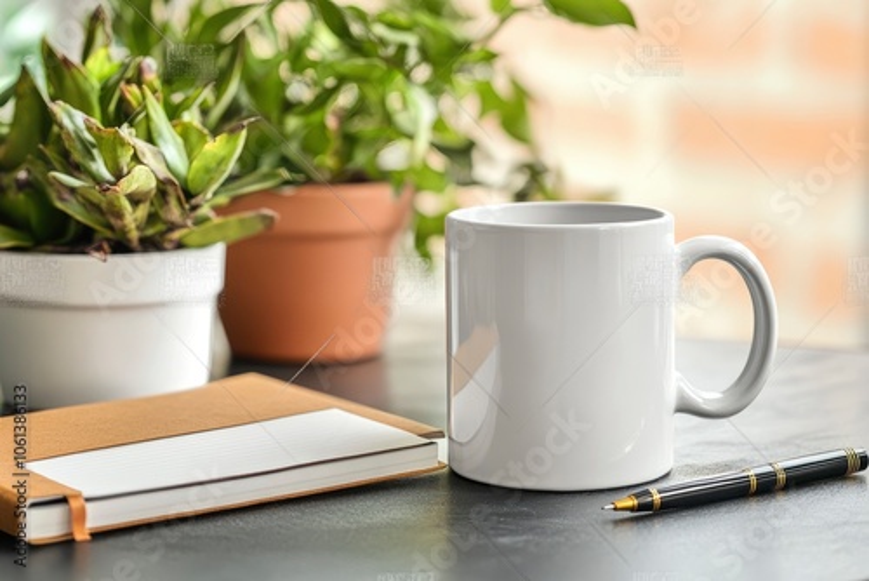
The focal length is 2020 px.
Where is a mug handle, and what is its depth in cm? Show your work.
Pixel: (758, 338)
Edges: (730, 414), (734, 240)
Span in the image = √((734 − 730)² + (414 − 240)²) = 174 px
Real span ≈ 6.6 cm
Depth = focal length × real span ÷ span in the image = 2020 × 6.6 ÷ 174 = 76.6 cm
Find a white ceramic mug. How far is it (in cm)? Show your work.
Pixel: (579, 341)
Edges: (451, 414), (749, 251)
Span in the image = √((749 − 451)² + (414 − 251)²) = 340 px
Real span ≈ 12.3 cm
Depth = focal length × real span ÷ span in the image = 2020 × 12.3 ÷ 340 = 73.1 cm
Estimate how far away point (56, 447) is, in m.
0.75
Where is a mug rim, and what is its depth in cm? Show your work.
Pixel: (591, 225)
Edges: (447, 216), (671, 216)
Span in the image = 671 − 447 = 224 px
Real span ≈ 8.5 cm
Depth = focal length × real span ÷ span in the image = 2020 × 8.5 ÷ 224 = 76.7 cm
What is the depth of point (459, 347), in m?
0.75
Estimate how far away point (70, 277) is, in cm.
85.6
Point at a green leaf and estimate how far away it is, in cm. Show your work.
Pixel: (228, 228)
Edges: (179, 240), (277, 216)
Span in the image = √((277 − 179)² + (240 − 216)²) = 101 px
Real span ≈ 4.3 cm
Depth = focal length × real span ÷ span in the image = 2020 × 4.3 ÷ 101 = 86.0 cm
